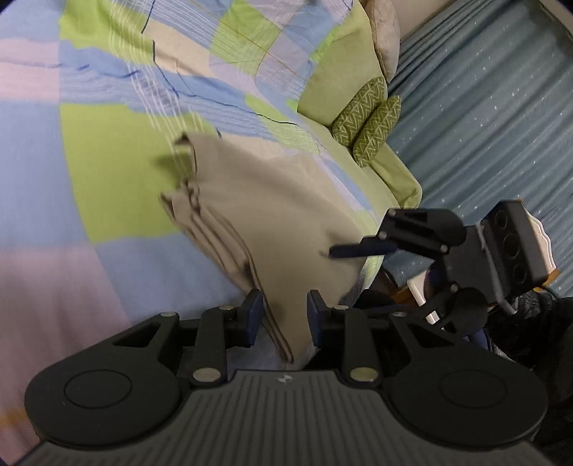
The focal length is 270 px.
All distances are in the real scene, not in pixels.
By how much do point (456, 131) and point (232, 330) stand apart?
178.3 cm

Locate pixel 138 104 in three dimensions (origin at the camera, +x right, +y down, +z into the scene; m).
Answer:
(-0.160, -0.137, 0.232)

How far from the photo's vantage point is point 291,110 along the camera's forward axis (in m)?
0.714

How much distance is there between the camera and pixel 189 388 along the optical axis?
0.057m

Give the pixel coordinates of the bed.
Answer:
(107, 172)

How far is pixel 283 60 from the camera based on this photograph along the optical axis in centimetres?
60.6

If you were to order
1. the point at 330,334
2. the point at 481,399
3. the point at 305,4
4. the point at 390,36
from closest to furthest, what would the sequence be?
the point at 481,399
the point at 330,334
the point at 305,4
the point at 390,36

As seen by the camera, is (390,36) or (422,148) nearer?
(390,36)

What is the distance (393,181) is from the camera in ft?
4.549

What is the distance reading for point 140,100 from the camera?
24.1 centimetres

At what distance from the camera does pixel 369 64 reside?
89.8 cm

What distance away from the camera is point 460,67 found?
3.978 feet

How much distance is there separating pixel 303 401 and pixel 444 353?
43 mm

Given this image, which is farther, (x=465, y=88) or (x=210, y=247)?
(x=465, y=88)

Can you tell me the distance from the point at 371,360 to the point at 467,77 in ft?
6.197

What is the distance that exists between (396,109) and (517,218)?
1.021 m

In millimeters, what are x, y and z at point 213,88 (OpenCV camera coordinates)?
(-128, -246, 400)

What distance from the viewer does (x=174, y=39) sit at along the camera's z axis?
349 millimetres
